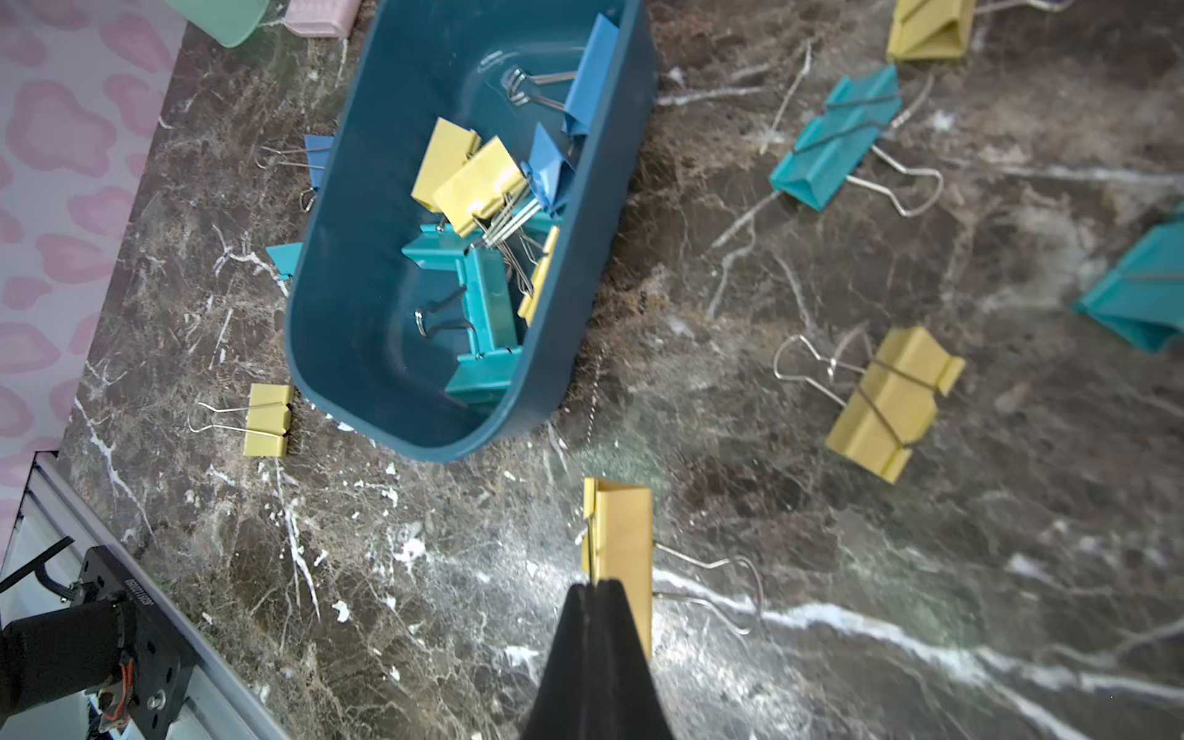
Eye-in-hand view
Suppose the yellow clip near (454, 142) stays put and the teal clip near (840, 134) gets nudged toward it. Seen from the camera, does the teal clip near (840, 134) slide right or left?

left

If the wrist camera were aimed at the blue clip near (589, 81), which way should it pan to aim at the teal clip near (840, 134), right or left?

right

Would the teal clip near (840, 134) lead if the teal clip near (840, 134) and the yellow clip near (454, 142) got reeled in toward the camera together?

yes

